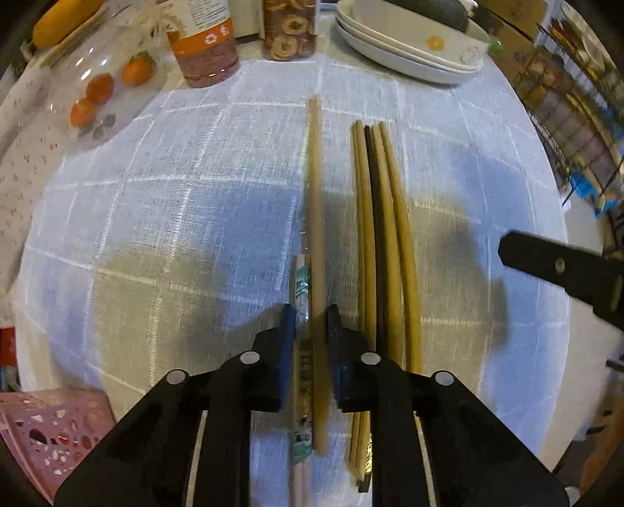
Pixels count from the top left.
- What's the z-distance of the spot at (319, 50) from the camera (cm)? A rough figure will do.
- Looks like 18 centimeters.
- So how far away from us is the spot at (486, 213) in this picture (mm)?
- That's 145 millimeters.
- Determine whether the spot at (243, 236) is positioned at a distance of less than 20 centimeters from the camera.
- yes
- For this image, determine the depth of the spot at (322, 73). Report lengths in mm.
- Its depth is about 171 millimeters.
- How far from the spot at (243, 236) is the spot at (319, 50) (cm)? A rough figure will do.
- Looks like 21 centimeters.
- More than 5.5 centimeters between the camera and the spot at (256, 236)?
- yes
